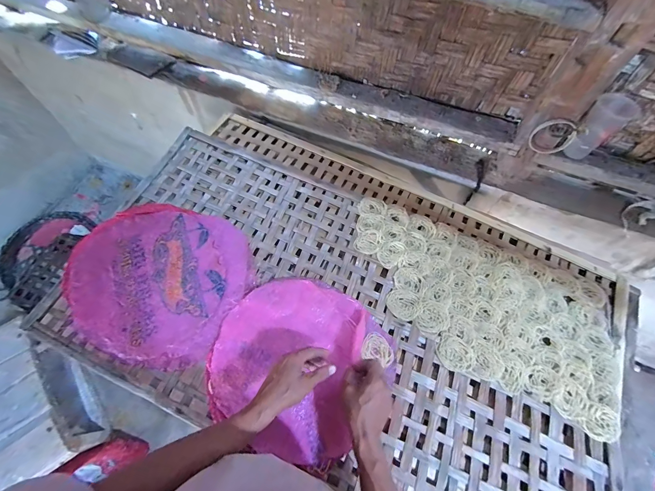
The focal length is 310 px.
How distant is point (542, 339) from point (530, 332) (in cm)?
2.5

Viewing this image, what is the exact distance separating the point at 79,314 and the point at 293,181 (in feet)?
1.871

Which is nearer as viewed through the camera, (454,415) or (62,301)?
(454,415)

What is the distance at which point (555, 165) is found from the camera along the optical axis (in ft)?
2.600

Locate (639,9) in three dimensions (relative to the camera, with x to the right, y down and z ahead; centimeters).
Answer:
(50.2, -38.0, 49.1)

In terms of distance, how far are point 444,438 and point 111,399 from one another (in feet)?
3.998

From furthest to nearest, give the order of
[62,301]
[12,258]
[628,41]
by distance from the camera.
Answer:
1. [12,258]
2. [62,301]
3. [628,41]

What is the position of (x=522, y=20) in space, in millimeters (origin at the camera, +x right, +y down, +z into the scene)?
(398, -461, 624)

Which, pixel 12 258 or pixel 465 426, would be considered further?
pixel 12 258

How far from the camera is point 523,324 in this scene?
0.671 m

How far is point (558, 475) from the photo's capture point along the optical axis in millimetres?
545

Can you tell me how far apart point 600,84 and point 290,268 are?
736 mm

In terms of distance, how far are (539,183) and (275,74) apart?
0.809 meters

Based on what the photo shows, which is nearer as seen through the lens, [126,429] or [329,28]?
[329,28]

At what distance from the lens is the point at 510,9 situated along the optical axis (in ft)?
1.803

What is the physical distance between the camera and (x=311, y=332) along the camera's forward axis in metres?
0.640

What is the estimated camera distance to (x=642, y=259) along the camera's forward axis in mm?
840

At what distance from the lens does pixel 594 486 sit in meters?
0.535

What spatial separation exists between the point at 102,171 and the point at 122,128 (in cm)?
43.0

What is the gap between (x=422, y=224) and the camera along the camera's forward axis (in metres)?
0.779

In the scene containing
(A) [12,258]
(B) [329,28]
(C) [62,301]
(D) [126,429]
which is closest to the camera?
(C) [62,301]

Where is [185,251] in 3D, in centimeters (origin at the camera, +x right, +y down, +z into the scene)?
(-33.6, 1.3, 72.2)

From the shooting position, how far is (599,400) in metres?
0.593
